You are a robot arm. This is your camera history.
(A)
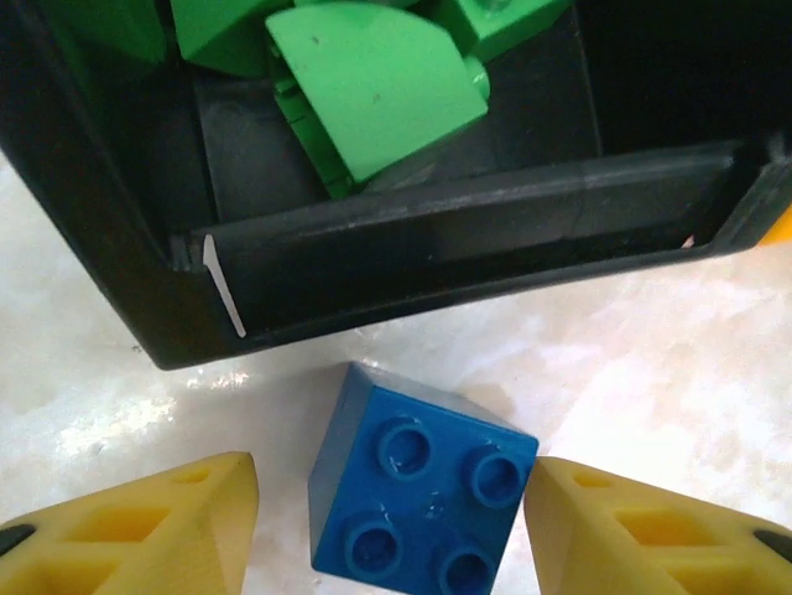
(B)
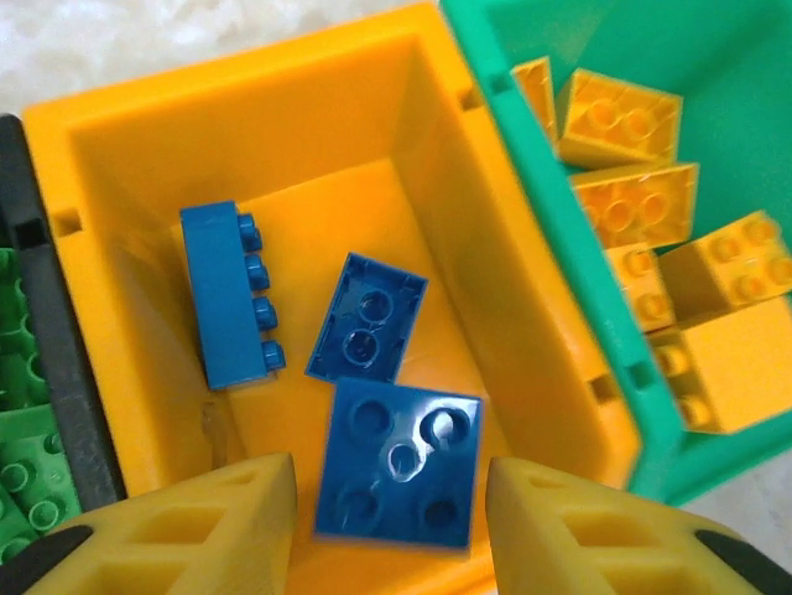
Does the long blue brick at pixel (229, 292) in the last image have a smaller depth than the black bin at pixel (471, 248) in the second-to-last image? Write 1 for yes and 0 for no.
0
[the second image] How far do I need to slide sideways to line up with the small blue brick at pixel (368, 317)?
0.9 centimeters left.
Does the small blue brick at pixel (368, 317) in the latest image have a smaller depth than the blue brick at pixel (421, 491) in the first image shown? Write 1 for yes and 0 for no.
0
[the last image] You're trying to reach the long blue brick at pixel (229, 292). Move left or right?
Left.
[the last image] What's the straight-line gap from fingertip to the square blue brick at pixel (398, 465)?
Approximately 0.4 centimeters.
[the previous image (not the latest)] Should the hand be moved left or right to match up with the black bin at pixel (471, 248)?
Right.
